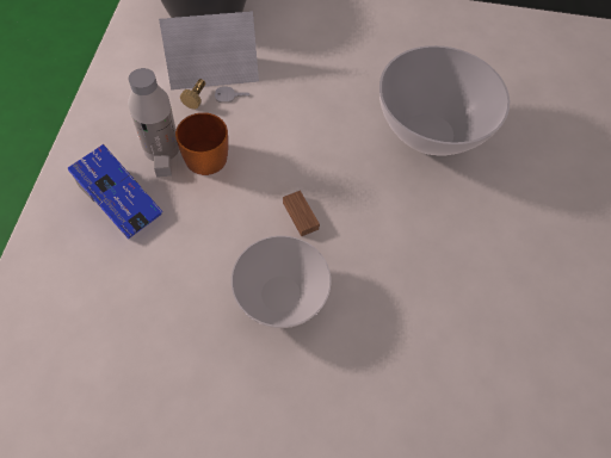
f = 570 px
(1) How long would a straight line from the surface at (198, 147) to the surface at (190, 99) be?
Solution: ~2.8 in.
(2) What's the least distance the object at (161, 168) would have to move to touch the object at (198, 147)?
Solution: ~0.6 in.
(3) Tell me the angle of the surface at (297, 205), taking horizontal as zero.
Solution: ~1°.
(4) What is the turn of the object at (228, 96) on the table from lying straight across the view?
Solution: ~3°.
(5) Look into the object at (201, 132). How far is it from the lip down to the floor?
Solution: ~1.9 in.
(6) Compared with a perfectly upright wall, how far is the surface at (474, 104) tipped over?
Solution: ~34°.
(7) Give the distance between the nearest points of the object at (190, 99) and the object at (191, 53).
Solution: ~0.3 in.
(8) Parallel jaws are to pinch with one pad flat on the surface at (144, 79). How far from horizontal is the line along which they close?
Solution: ~88°.
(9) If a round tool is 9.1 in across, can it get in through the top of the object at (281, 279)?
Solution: No.
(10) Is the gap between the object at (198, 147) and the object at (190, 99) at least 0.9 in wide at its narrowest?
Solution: Yes.
